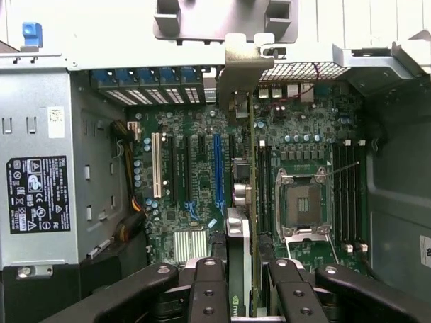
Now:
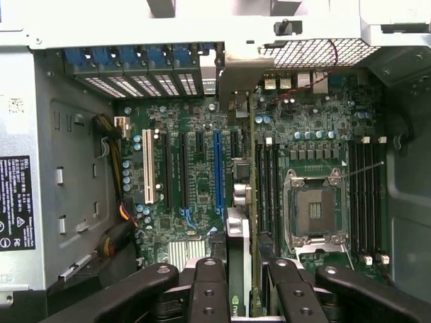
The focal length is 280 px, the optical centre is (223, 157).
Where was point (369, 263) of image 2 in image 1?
[350, 250]
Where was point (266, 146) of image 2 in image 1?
[259, 148]
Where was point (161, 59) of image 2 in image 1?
[171, 75]
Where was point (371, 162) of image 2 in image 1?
[352, 162]
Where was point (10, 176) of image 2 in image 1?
[51, 171]
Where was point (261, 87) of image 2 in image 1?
[256, 96]
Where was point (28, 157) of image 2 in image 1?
[64, 157]
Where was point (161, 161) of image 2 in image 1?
[167, 160]
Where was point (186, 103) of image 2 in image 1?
[190, 109]
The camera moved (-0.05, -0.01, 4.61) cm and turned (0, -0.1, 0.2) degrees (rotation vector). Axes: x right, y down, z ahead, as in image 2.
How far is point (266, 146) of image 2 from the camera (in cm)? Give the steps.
In image 1: (259, 148)
Lens distortion: small
Corrected for the turn = (259, 148) rotated by (0, 0.1, -0.2) degrees = (259, 148)
Shift in x = 259 - 266 = -7 px, too small to triangulate
Depth by eye ≈ 33.2 cm
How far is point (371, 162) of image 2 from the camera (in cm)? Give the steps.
In image 1: (352, 162)
Lens distortion: small
Corrected for the turn = (352, 162) rotated by (0, 0.1, -0.2) degrees = (353, 162)
Shift in x = 353 - 371 = -18 px
Pixels from centre = 353 - 223 = 130 px
Depth = (focal length * move right - pixels from centre * move ahead) / shift = (280 * (-0.05) - 130 * 4.61) / (-18) = (-14 - 599.3) / (-18) = -613.3 / (-18) = 34.1 cm
